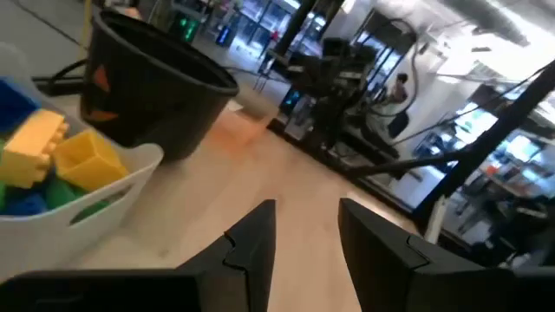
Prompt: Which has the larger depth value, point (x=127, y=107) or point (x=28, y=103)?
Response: point (x=127, y=107)

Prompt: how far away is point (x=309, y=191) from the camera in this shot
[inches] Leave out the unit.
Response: 21.3

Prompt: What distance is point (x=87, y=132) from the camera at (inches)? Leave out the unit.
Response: 9.0

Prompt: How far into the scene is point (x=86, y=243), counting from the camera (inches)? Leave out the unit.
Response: 8.8

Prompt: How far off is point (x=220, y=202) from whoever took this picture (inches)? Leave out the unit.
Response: 14.4

